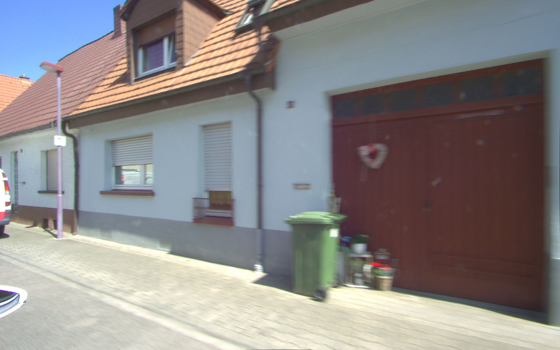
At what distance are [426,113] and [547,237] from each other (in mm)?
1933

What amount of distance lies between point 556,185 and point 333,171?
2602 millimetres

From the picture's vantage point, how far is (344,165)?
4.47 meters

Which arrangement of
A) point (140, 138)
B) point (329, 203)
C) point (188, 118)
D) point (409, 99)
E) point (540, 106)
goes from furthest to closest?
point (140, 138), point (188, 118), point (329, 203), point (409, 99), point (540, 106)

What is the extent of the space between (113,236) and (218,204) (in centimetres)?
353

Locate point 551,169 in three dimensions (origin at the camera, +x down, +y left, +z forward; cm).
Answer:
(-11, -305, 323)

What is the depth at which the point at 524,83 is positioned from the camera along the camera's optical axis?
339cm

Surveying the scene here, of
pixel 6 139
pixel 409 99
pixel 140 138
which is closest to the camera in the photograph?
pixel 409 99

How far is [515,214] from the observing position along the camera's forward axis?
339 centimetres

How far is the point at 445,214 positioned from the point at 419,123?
4.00 ft

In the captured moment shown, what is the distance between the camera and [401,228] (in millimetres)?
4025

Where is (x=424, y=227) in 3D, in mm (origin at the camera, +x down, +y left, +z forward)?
(611, -1962, 3897)

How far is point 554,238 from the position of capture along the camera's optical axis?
10.3 feet

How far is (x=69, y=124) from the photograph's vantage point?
822 cm

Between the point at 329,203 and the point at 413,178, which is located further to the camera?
the point at 329,203

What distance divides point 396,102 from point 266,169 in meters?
2.26

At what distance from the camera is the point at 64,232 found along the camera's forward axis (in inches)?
338

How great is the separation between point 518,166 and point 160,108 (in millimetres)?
6039

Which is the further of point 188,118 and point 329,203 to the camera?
point 188,118

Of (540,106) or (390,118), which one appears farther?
(390,118)

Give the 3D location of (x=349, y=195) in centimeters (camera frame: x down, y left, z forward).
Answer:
(23, -108, 444)

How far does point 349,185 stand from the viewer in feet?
14.6

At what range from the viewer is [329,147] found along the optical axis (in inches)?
179
